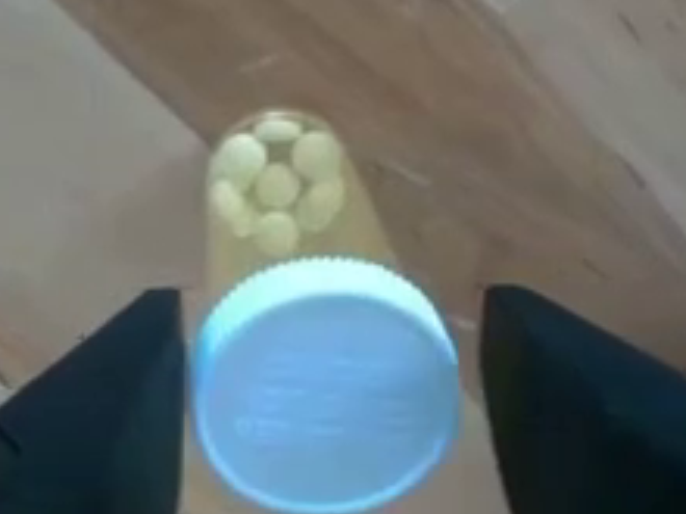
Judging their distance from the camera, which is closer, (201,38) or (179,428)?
(179,428)

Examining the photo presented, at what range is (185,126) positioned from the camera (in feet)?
0.495

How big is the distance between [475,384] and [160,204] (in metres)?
0.064

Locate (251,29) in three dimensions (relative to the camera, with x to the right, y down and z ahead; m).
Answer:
(-0.014, -0.033, 0.146)

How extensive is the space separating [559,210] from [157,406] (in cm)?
9.8

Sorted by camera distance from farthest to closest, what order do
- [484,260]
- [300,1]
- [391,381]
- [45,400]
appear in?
1. [484,260]
2. [300,1]
3. [391,381]
4. [45,400]

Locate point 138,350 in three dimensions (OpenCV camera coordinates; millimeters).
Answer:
(-18, 8, 88)

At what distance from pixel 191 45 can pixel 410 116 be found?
3.5 cm

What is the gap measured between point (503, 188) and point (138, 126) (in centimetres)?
5.8

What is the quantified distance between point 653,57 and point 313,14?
53 mm

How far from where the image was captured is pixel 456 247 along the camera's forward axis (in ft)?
0.548

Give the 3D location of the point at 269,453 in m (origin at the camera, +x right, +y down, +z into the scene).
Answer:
(-0.007, 0.019, 0.100)

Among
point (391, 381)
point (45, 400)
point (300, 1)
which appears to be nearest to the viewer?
point (45, 400)

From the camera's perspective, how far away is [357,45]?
149 millimetres

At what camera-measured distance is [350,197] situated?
0.160 m

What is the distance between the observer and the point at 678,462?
0.072 m

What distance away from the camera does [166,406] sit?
88 mm

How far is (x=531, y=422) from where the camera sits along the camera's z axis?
0.095 meters

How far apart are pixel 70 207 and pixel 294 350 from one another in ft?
0.234

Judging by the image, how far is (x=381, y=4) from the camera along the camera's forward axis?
0.147 m

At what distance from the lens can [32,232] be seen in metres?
0.155
